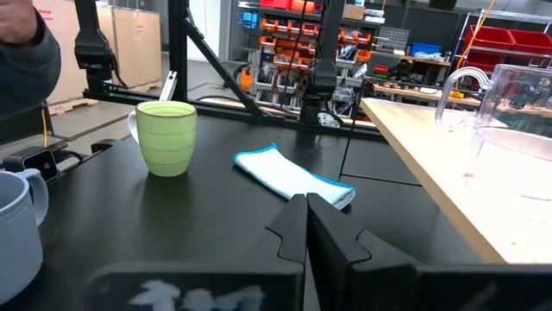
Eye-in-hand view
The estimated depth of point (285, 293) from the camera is 1.3 inches.
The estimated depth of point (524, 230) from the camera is 6.2 inches.
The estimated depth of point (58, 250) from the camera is 11.6 inches.
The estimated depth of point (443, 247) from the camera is 13.9 inches.
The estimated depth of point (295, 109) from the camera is 32.0 inches.
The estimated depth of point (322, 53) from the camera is 26.7 inches.
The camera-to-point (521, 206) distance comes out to 7.1 inches.
